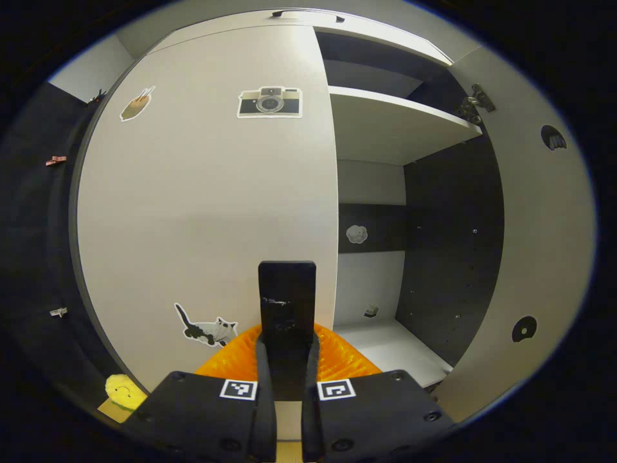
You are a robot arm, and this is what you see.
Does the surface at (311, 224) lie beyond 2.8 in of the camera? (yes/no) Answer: Yes.
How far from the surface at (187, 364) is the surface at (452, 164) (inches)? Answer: 19.3
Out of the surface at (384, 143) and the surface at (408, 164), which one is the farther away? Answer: surface at (408, 164)
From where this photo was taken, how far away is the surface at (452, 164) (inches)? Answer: 11.2
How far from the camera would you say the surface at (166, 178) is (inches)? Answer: 4.9
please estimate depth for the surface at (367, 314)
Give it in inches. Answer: 19.4
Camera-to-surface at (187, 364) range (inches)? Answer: 5.4
